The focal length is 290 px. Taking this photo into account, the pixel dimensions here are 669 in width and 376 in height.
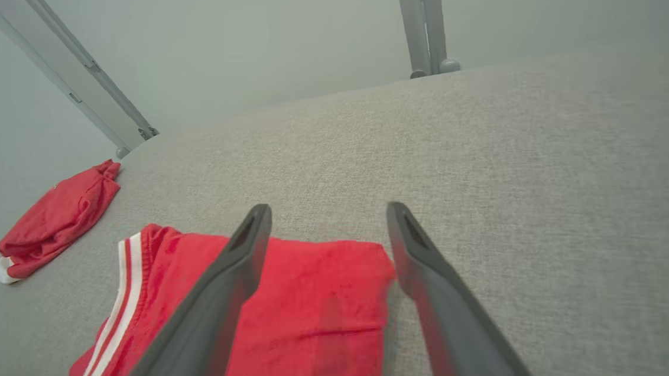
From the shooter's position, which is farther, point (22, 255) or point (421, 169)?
point (22, 255)

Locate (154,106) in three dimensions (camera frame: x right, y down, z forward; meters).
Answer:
(-0.637, -0.289, 0.988)

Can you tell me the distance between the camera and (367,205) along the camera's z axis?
0.217 m

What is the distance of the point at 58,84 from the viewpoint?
0.841 m

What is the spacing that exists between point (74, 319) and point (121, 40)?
2.887 feet

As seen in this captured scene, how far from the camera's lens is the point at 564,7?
493 millimetres

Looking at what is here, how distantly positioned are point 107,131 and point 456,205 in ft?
3.877

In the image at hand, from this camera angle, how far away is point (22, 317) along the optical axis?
11.52 inches

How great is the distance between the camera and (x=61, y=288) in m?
0.295

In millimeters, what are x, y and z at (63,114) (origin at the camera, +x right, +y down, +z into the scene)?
(-852, -231, 843)

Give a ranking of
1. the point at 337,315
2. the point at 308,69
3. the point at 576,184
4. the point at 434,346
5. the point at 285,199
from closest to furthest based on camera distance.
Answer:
the point at 434,346 → the point at 337,315 → the point at 576,184 → the point at 285,199 → the point at 308,69

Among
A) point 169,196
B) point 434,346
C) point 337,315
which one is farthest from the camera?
point 169,196

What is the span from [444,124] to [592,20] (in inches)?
18.69

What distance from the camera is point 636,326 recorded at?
123 mm

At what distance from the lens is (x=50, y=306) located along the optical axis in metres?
0.283

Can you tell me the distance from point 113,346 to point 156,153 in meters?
0.358

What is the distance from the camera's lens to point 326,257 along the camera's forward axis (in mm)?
153

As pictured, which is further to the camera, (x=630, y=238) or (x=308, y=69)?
(x=308, y=69)

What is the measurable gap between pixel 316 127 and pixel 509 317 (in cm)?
25.4

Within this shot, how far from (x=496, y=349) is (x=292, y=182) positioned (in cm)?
22.4

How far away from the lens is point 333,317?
0.132 meters

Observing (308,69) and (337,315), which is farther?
(308,69)

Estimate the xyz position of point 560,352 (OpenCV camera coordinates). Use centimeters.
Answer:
(9.7, 7.0, 12.6)
